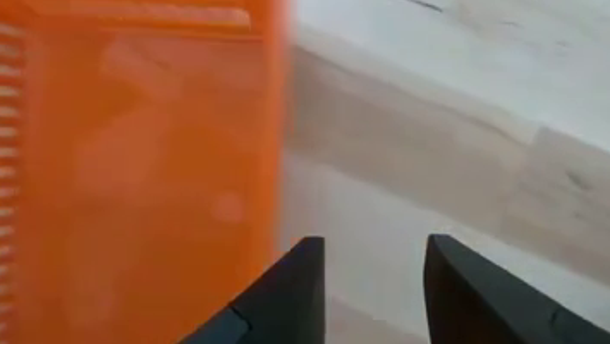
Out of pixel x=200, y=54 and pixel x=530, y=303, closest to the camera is pixel x=530, y=303.
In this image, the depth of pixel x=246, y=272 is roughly 0.198 m.
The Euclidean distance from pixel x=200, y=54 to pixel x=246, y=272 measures 0.078 m.
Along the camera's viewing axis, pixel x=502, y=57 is 0.191 m out.
